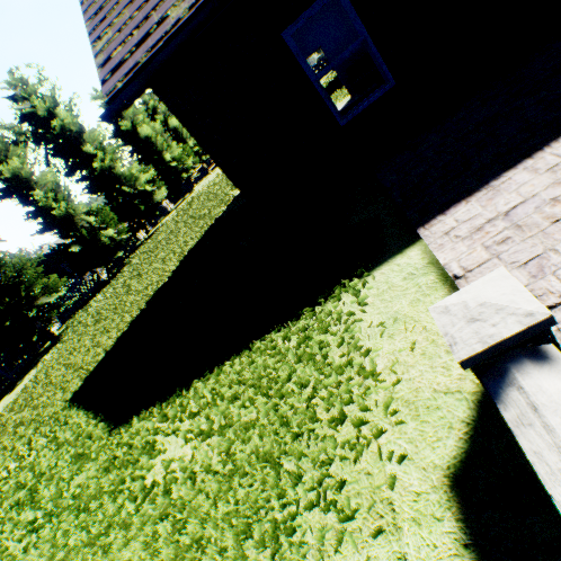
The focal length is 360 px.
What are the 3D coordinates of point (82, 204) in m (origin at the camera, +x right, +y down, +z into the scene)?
(-12.61, -4.91, 24.20)

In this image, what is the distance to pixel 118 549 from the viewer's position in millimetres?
3359

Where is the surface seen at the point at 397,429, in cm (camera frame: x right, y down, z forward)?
(79, 100, 238)

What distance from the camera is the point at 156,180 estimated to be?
29.4 meters

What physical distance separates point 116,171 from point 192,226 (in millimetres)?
16278

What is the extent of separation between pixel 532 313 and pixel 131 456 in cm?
454

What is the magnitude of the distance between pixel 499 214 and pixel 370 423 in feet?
6.63

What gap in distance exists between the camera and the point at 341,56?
5.36 m

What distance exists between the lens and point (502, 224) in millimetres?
2790

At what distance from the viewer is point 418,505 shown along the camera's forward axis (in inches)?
77.6

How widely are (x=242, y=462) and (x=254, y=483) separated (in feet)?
0.76

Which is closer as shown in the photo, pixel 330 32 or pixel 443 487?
pixel 443 487

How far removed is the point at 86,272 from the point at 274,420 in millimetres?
24503

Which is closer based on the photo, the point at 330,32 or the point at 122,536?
the point at 122,536

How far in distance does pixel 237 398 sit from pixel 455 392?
2.31 m

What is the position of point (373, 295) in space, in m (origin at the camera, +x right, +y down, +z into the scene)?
(0.93, 0.15, 3.52)

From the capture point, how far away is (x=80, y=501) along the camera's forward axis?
450 cm

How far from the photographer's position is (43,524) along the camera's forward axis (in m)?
4.79

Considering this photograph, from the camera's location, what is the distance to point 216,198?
59.4 ft

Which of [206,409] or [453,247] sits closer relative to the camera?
[453,247]

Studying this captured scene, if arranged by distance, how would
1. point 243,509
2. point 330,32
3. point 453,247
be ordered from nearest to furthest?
point 243,509, point 453,247, point 330,32

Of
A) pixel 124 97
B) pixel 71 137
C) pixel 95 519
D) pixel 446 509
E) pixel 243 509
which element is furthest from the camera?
pixel 71 137

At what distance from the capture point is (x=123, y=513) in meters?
3.72
